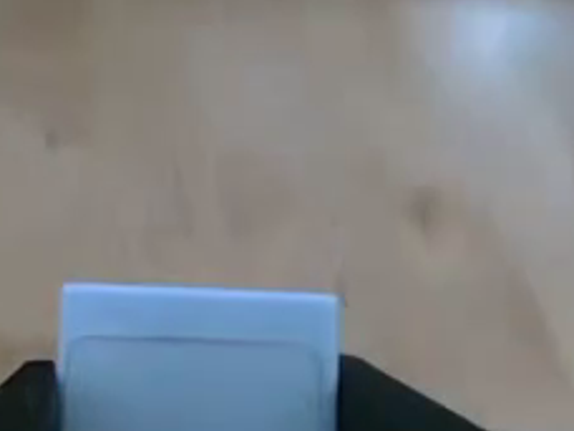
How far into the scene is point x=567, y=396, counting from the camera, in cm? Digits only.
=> 23.5
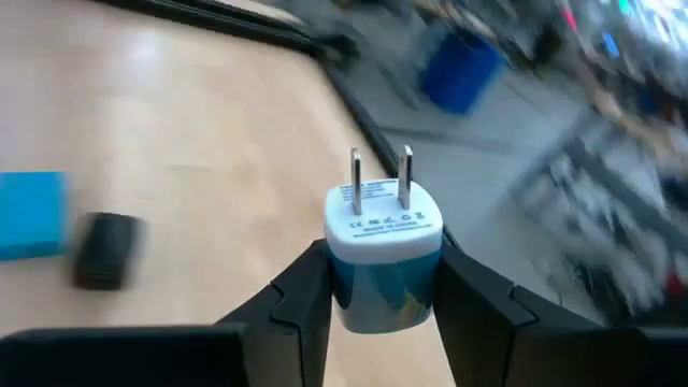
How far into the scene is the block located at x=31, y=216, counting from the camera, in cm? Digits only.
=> 21.1
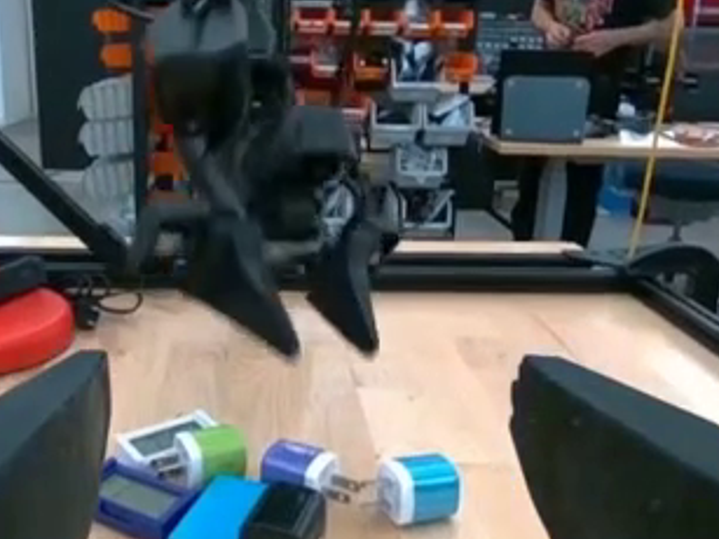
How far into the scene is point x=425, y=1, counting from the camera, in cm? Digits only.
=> 234.0
